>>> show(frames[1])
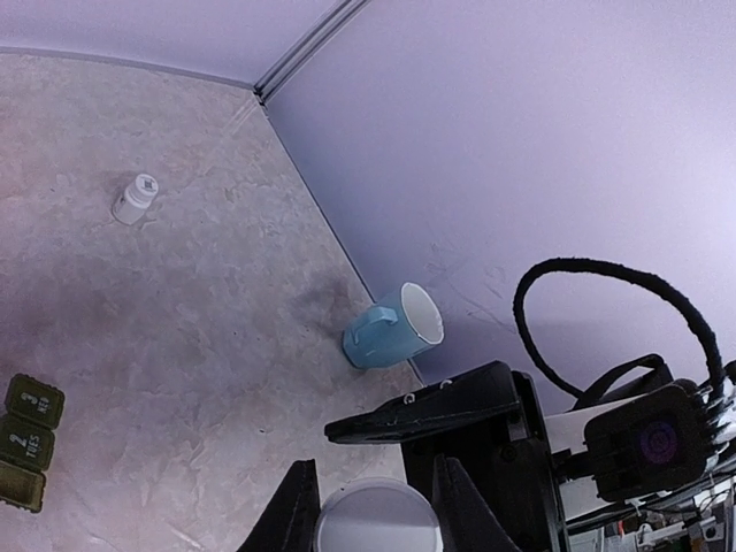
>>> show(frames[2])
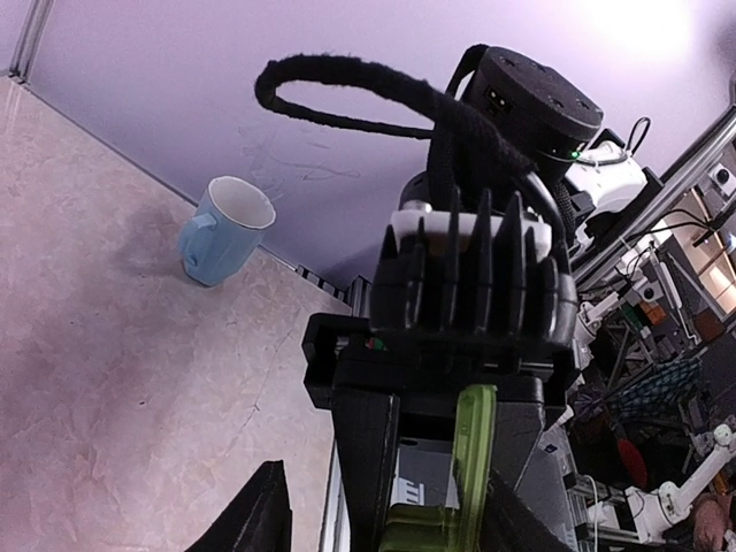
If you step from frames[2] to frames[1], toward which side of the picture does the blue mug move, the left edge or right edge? right edge
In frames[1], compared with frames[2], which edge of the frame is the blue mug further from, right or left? left
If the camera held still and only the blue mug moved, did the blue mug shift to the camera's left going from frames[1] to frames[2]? yes
